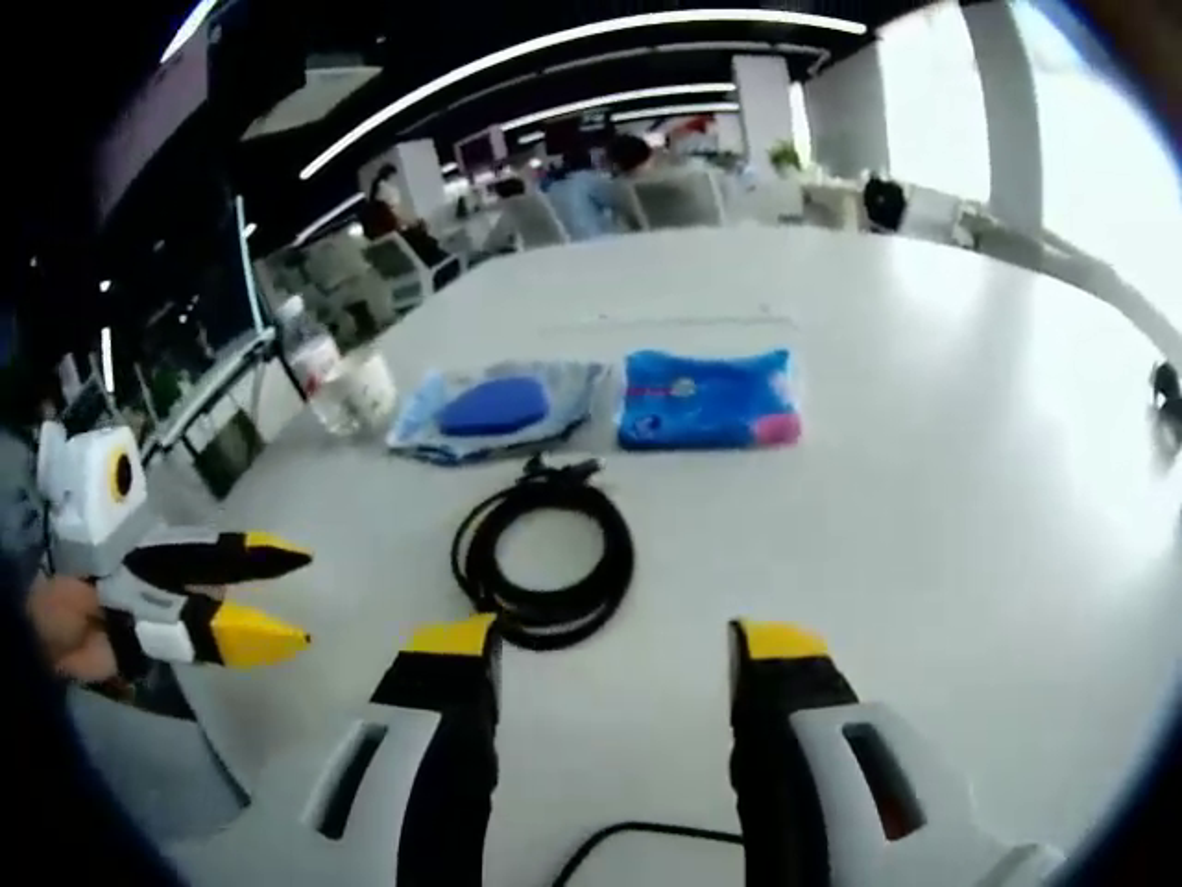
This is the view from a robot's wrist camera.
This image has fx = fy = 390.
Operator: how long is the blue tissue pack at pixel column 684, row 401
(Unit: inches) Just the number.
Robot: 4.9
